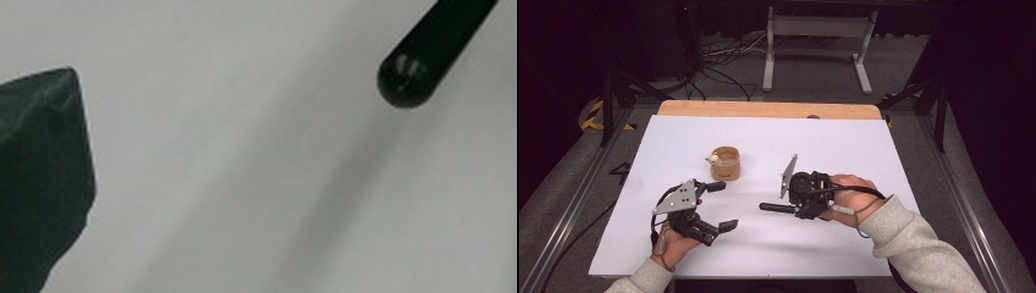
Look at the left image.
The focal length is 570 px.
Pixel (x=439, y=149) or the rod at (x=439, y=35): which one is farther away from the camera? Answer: pixel (x=439, y=149)
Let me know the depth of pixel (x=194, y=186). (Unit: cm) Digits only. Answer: 27.4
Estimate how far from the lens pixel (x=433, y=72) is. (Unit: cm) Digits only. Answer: 15.1
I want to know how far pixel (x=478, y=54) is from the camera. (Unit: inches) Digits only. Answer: 14.2
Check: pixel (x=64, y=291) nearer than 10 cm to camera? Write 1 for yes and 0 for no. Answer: 0
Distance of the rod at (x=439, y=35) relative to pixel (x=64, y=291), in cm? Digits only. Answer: 16.8
